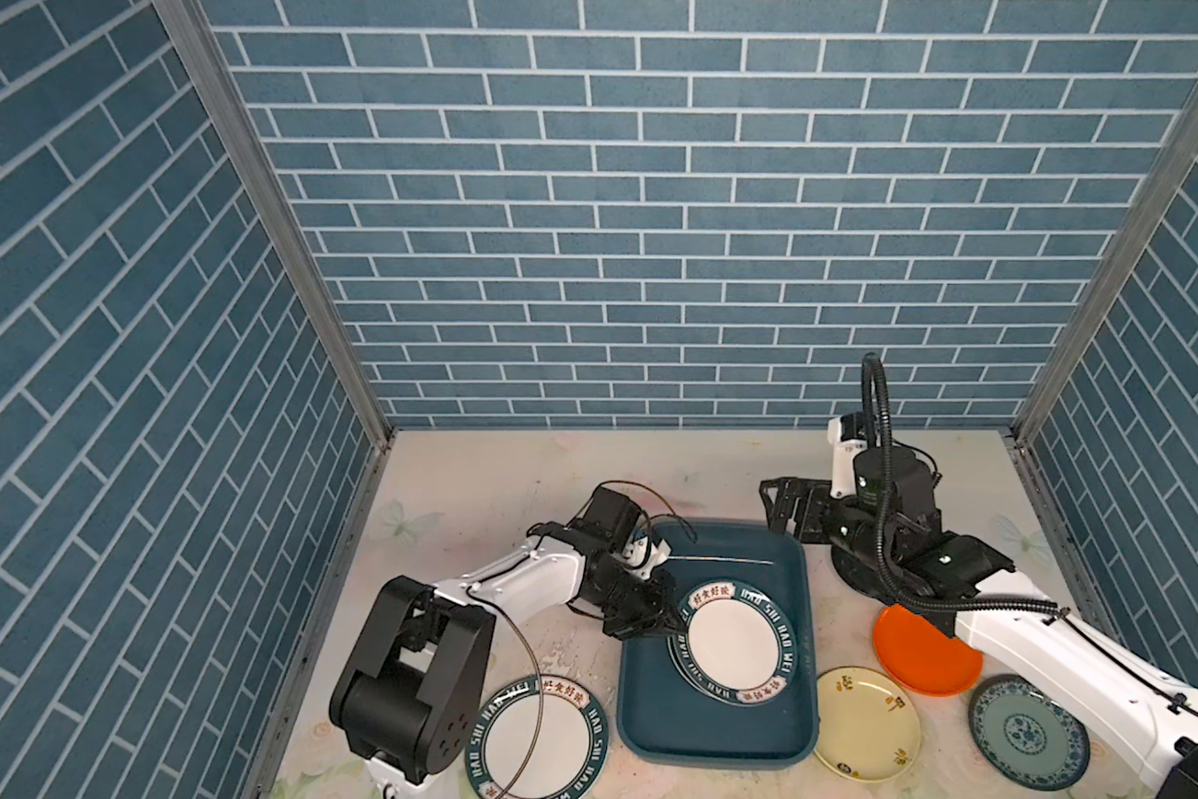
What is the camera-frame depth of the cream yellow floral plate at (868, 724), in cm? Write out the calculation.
Actual span ≈ 15.5 cm
Opposite edges: (868, 665), (868, 783)
Span in pixels = 783 - 665 = 118 px
Focal length ≈ 680 px
Distance = focal length · actual span / span in pixels = 680 · 15.5 / 118 = 89.3 cm
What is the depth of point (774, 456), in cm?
122.3
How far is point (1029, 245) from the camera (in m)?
1.006
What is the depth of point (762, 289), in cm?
105.8
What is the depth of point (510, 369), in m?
1.186
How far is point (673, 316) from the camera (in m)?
1.101
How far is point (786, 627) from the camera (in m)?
0.961
